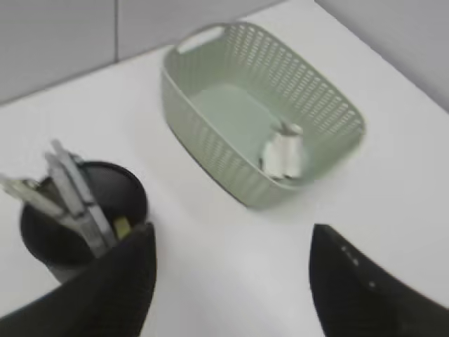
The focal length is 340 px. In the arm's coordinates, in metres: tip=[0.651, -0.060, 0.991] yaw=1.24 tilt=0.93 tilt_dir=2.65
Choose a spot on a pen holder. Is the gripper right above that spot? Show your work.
Pen holder: at (57, 246)
Spot straight below the gripper: (175, 324)
Gap right in the image ≈ -0.096 m
Gap up in the image ≈ 0.045 m
Image right, in the arm's axes = (cos(yaw), sin(yaw)) = (cos(1.24), sin(1.24)) = (0.325, 0.946)
Image up, in the arm's axes = (-sin(yaw), cos(yaw)) = (-0.946, 0.325)
Move = gap right × image right + gap up × image up = -0.096 × (0.325, 0.946) + 0.045 × (-0.946, 0.325) = (-0.074, -0.076) m
Target = tip + move = (0.651, -0.060) + (-0.074, -0.076) = (0.577, -0.136) m
Length of the move = √((-0.074)² + (-0.076)²) = 0.106 m
Lined up (within 0.02 m)? 0.106 ≥ 0.02, so no
